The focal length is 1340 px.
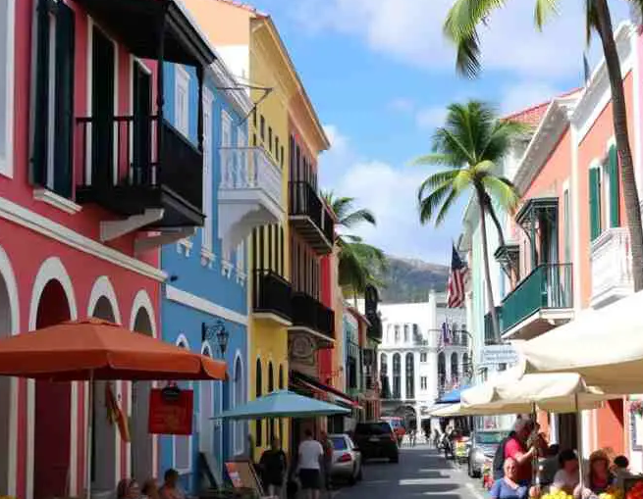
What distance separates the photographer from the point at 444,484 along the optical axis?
3797cm

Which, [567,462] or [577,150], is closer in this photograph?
[567,462]

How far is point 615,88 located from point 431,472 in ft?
112

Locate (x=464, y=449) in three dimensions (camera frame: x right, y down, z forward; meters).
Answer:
(5.36, 7.50, 49.86)

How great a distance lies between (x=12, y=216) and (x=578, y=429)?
8.07 m

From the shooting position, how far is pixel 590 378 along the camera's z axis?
1160 centimetres

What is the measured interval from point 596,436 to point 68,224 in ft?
46.9

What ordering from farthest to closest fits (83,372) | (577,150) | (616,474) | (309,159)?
(309,159), (577,150), (616,474), (83,372)

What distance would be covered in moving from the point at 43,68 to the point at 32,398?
369 cm

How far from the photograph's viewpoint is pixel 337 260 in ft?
203

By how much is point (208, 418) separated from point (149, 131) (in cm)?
921

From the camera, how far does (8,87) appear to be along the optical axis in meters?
14.0

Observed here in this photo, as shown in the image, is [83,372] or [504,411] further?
[504,411]

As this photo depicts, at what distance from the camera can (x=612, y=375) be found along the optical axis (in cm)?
1116

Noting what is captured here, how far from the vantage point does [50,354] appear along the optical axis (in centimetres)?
1162

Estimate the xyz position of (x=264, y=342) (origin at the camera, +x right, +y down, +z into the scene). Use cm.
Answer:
(-144, 236, 3394)

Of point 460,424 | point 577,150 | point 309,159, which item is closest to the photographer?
point 577,150

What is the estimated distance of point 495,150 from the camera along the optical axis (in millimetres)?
42993

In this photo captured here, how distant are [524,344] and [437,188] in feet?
108

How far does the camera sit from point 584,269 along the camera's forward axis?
2653cm

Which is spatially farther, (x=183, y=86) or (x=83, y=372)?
(x=183, y=86)

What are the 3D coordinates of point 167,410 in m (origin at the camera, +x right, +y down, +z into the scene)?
(-1.85, 1.93, 16.12)

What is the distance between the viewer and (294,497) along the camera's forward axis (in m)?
29.4
